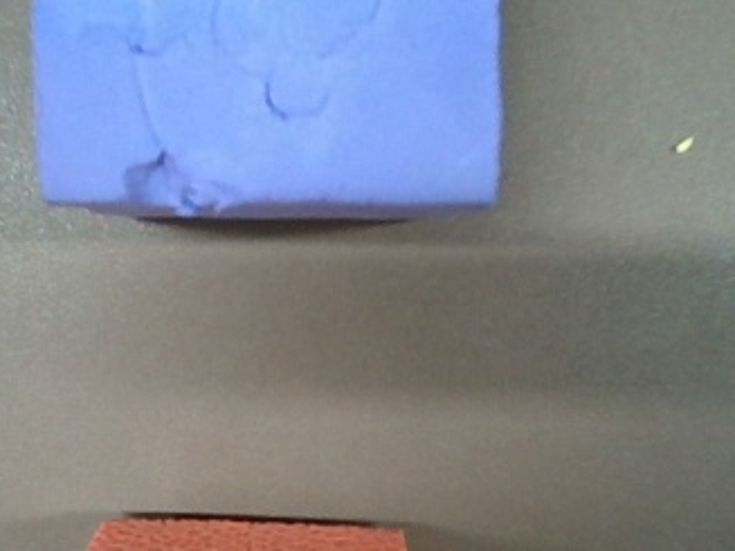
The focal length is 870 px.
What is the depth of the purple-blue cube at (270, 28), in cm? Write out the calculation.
Physical size ≈ 5.8 cm
Edges: (32, 28), (500, 28)
Size in pixels = 500 − 32 = 468 px
Distance = focal length × physical size / size in pixels = 870 × 5.8 / 468 = 10.8 cm
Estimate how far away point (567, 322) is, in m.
0.174
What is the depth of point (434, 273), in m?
0.172
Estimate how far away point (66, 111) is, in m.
0.110
